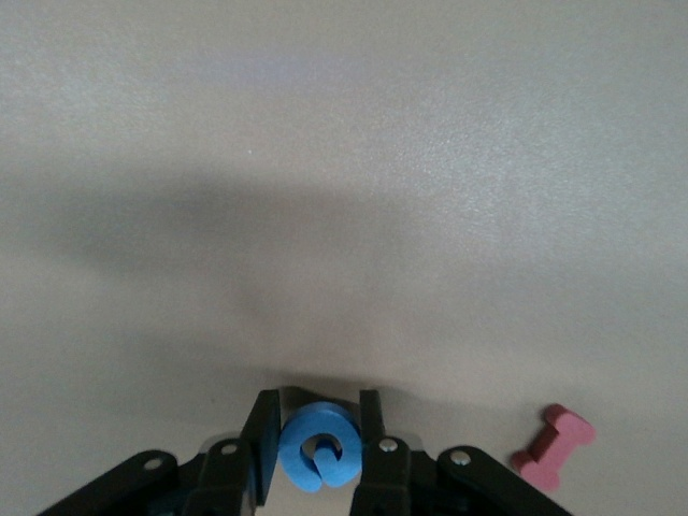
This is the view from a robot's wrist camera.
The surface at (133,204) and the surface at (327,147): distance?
7 cm

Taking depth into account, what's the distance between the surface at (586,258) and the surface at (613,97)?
6 cm

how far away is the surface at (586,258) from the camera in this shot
15 cm

